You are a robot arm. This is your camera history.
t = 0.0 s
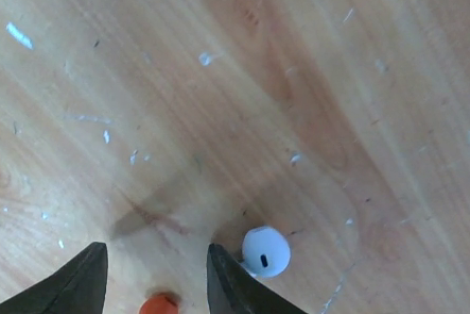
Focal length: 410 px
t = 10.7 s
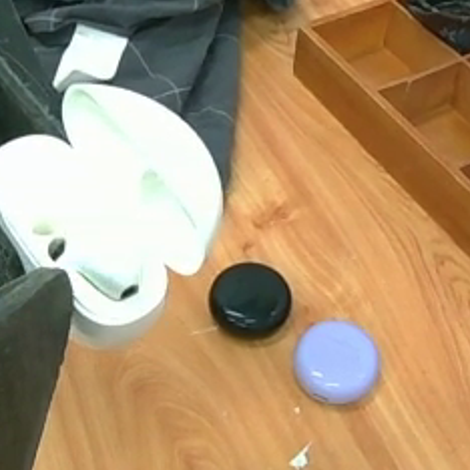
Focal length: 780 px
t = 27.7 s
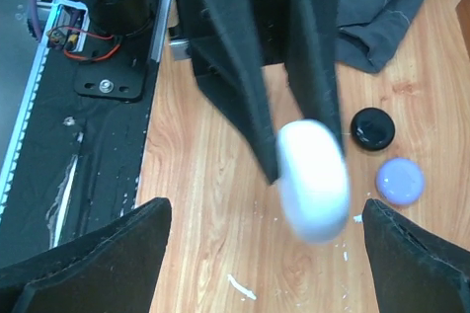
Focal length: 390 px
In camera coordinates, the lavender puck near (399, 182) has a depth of 39.4 centimetres.
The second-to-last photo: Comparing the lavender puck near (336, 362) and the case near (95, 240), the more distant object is the lavender puck.
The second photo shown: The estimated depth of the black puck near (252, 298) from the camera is 45.8 centimetres.
